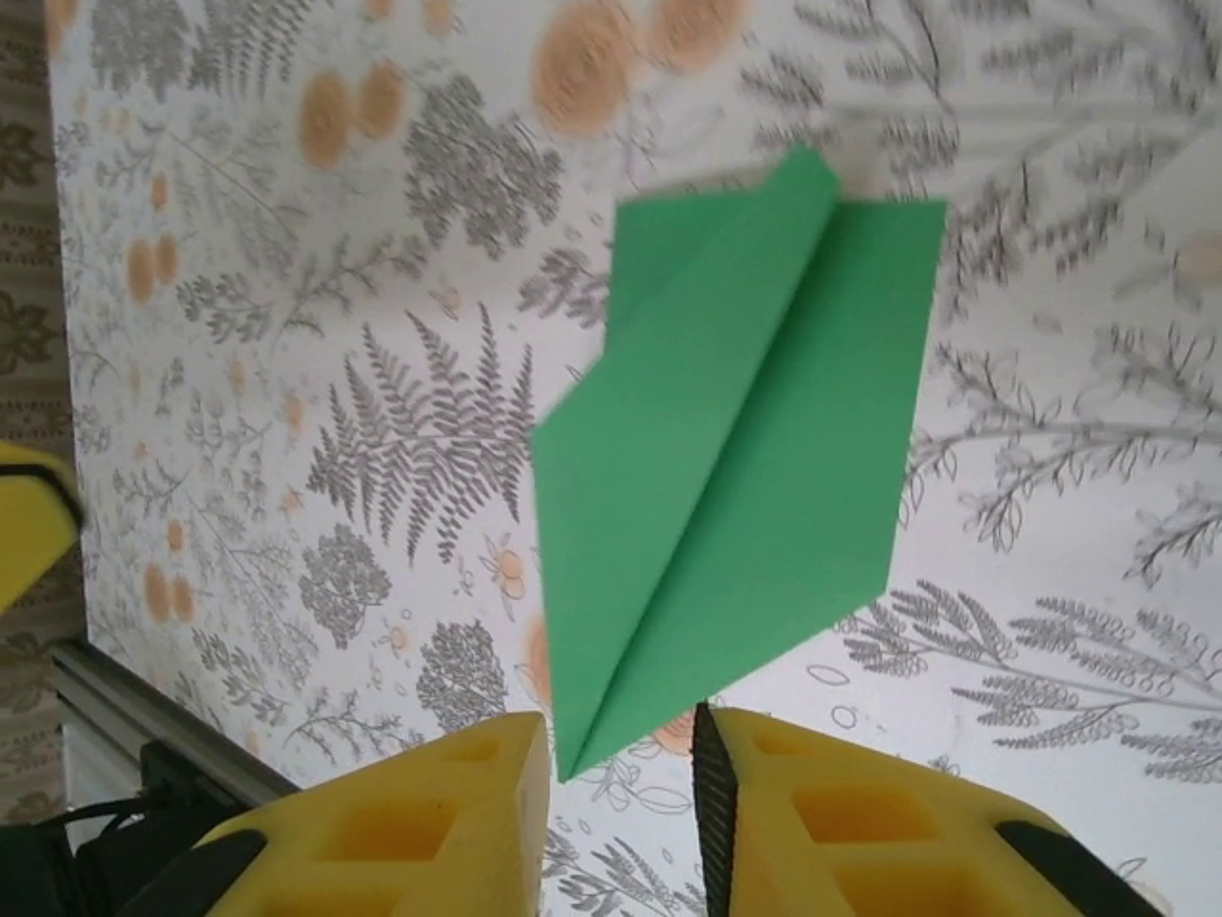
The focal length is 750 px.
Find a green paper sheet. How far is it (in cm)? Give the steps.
Location: (718, 467)
Edges: (678, 713), (762, 185)
Apparent size = √((762 - 678)² + (713 - 185)²) = 535 px
Actual size ≈ 15.1 cm
Distance from the camera = focal length × actual size / apparent size = 750 × 15.1 / 535 = 21.2 cm
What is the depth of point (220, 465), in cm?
40.7
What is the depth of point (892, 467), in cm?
18.1
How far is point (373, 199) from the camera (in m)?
0.301
